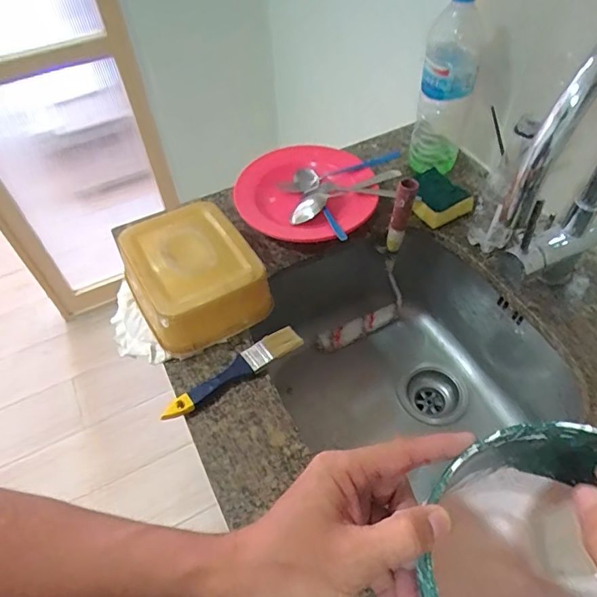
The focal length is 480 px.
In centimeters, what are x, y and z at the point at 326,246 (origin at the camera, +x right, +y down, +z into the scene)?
(4.1, -7.6, 70.0)

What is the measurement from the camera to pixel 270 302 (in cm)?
62.1

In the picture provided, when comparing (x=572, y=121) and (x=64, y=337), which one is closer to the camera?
(x=572, y=121)

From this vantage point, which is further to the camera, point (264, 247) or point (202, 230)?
point (264, 247)

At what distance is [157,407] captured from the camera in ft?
5.210

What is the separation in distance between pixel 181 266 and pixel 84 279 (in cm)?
136.8

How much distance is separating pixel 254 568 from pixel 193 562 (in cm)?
3.7

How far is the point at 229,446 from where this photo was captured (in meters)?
0.529

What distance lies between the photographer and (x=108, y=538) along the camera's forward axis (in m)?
0.282

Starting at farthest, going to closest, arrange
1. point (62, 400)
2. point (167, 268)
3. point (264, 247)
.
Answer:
point (62, 400) > point (264, 247) > point (167, 268)

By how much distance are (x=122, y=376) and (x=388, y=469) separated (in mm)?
1500

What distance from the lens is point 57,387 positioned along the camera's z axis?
1.645m

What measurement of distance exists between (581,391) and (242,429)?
0.405m

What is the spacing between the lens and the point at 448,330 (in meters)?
0.872

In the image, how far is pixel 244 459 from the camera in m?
0.524

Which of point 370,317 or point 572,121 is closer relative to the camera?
point 572,121

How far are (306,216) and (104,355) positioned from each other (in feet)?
3.933

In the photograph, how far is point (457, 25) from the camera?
66.2 cm

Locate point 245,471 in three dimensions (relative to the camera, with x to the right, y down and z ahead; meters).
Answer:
(-0.057, 0.187, 0.518)

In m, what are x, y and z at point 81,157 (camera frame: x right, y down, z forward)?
(-1.018, -0.662, 2.244)

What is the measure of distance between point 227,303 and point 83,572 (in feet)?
1.102

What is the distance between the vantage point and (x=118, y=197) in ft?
7.677

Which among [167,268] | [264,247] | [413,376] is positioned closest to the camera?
[167,268]
